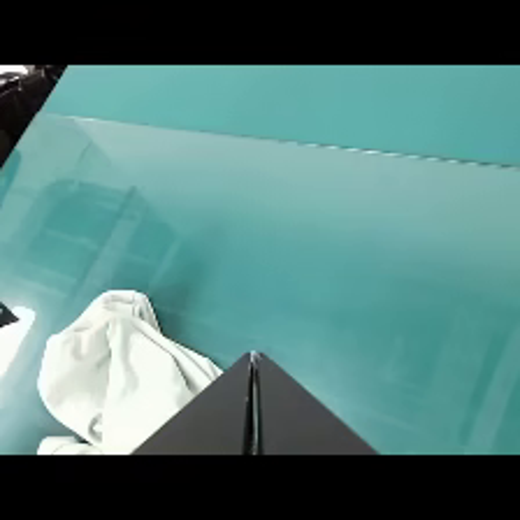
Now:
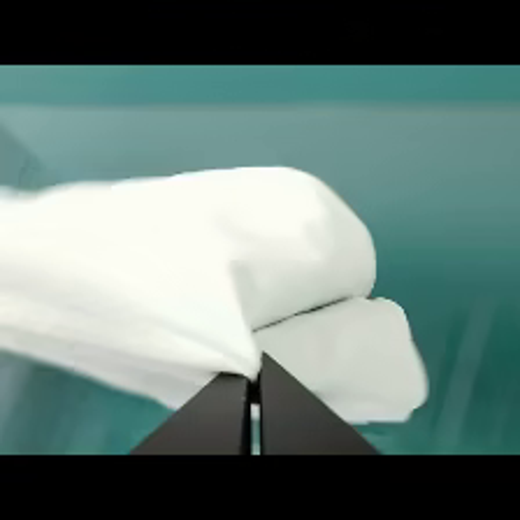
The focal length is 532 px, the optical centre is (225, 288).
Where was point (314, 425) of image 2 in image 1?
on the gripper
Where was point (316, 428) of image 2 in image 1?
on the gripper
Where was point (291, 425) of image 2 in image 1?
on the gripper
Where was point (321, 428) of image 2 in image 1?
on the gripper
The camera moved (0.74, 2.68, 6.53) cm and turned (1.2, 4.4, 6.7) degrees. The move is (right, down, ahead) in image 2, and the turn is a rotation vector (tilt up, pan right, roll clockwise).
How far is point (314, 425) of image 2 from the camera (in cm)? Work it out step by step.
Same point in image 1: it moves with the camera, so can't triangulate
Depth by eye ≈ 11.4 cm
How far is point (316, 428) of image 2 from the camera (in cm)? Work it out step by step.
Same point in image 1: it moves with the camera, so can't triangulate
Depth by eye ≈ 11.3 cm
